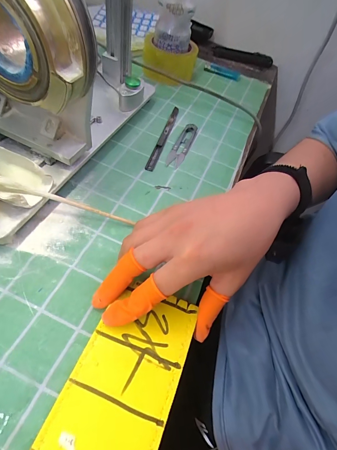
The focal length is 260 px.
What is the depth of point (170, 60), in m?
0.453
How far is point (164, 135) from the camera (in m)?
0.401
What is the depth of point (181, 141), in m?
0.392
